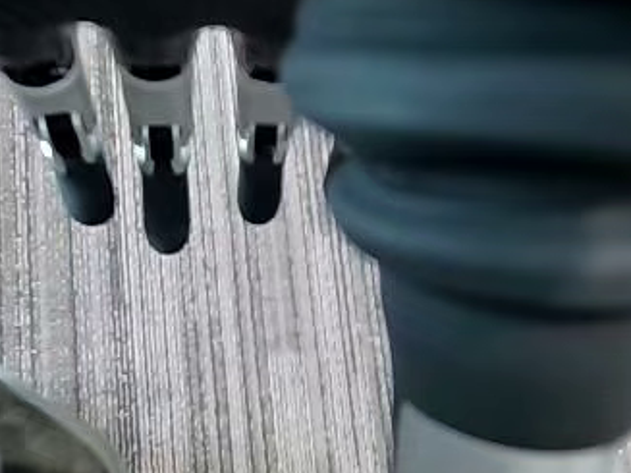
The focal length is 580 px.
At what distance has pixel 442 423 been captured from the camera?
61mm

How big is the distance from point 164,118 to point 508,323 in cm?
10.8

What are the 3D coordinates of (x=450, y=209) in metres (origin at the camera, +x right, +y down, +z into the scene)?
(0.011, -0.002, 0.054)

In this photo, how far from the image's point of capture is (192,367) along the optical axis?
0.374m

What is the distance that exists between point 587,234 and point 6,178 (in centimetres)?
38.8

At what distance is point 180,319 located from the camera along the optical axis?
38.3cm

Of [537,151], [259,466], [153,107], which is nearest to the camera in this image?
[537,151]

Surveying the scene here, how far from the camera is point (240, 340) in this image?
15.61 inches

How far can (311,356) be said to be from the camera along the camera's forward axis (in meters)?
0.416

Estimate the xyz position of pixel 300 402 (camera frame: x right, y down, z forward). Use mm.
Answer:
(-10, 116, 398)

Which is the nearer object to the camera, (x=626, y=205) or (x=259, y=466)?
(x=626, y=205)

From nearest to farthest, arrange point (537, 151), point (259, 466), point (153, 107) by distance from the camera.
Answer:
point (537, 151) < point (153, 107) < point (259, 466)

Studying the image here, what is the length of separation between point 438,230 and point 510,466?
26mm

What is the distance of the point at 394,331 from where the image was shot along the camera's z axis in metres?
0.062

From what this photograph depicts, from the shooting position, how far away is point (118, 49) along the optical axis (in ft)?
0.340

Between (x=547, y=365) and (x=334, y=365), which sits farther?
(x=334, y=365)

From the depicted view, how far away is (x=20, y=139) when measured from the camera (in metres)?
0.381

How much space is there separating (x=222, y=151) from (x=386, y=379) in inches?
8.28

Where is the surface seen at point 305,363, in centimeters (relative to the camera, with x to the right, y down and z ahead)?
(-0.6, 9.1, 41.2)

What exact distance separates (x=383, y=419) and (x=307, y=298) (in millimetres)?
105

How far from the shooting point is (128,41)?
87 mm
